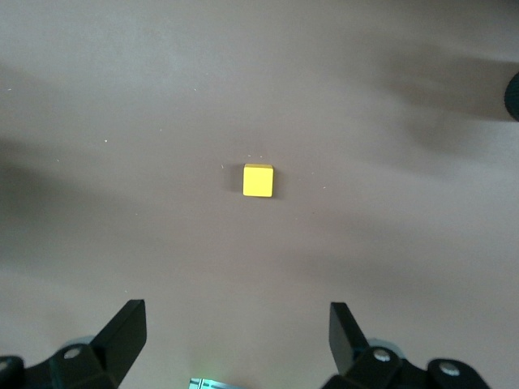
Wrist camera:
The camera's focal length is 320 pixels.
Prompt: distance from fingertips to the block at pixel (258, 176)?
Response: Approximately 15.0 in

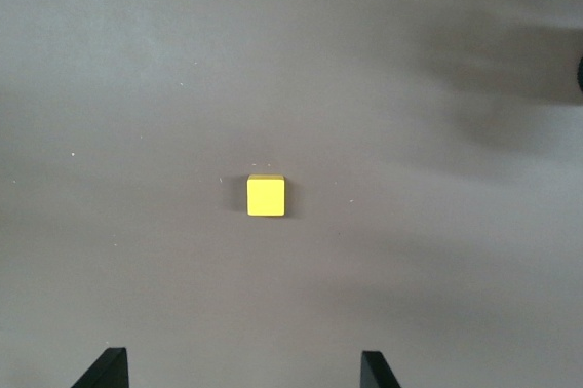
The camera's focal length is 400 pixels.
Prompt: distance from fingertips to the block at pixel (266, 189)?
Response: Approximately 15.0 in

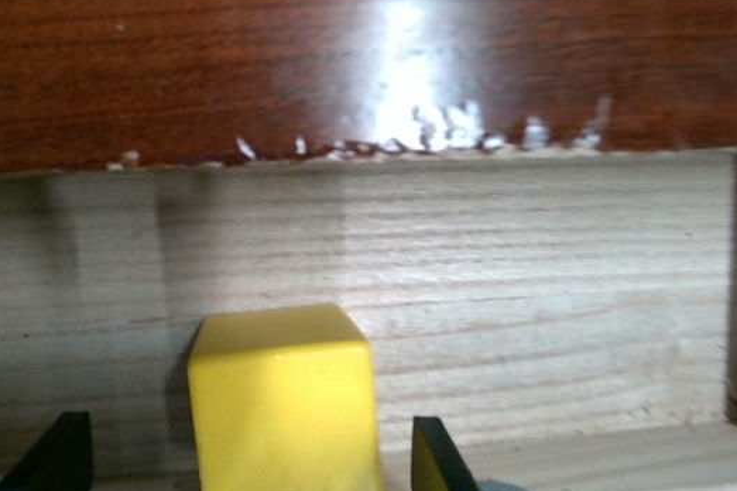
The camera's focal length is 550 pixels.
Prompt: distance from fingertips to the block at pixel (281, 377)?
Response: Approximately 1.1 in

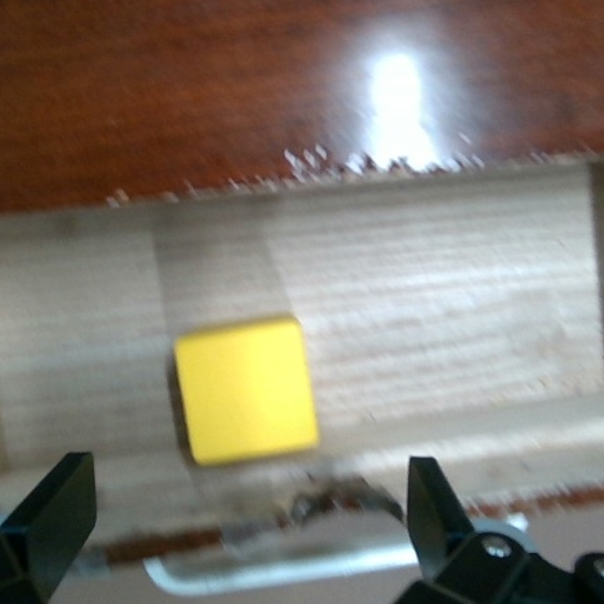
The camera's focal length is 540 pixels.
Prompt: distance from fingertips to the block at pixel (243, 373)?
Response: Approximately 1.9 in

